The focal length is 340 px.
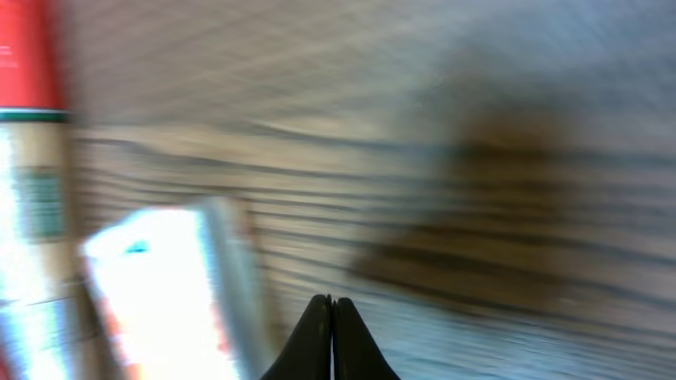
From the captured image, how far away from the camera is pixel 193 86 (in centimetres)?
12.5

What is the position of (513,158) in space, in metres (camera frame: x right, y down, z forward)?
(0.045, -0.007, 0.085)

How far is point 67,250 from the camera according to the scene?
0.154m

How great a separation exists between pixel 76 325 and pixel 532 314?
0.621 ft

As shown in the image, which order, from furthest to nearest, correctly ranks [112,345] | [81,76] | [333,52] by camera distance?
1. [112,345]
2. [81,76]
3. [333,52]

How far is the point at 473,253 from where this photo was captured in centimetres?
9.3

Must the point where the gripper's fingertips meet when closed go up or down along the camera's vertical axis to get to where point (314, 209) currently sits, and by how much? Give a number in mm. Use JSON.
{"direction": "up", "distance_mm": 28}

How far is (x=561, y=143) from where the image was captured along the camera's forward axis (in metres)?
0.081

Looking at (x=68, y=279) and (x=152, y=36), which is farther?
(x=68, y=279)

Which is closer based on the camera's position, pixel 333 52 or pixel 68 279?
pixel 333 52

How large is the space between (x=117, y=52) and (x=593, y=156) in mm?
168

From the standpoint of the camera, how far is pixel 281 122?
0.367ft

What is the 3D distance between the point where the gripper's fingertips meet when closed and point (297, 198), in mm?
39

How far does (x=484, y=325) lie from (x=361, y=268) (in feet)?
0.125

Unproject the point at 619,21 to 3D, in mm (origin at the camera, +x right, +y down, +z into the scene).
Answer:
(61, -36, 73)

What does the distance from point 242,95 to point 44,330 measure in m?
0.142

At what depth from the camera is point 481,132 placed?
8.8 cm

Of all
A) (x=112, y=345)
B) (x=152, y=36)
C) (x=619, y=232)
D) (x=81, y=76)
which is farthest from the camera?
(x=112, y=345)

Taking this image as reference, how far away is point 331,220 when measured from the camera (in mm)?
110

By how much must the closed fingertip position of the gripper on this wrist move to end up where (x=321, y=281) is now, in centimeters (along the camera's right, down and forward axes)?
(-0.4, -0.4, 2.0)

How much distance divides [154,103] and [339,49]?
0.081 meters

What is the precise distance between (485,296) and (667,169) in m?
0.050

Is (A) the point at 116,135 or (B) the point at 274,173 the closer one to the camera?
(B) the point at 274,173

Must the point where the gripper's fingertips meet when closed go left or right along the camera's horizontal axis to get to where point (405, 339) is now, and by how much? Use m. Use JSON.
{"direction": "right", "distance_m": 0.022}

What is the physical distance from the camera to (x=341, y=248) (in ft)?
0.361

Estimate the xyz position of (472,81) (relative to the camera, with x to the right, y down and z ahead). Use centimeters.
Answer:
(3.5, -2.7, 8.7)

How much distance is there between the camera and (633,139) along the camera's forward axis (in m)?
0.075
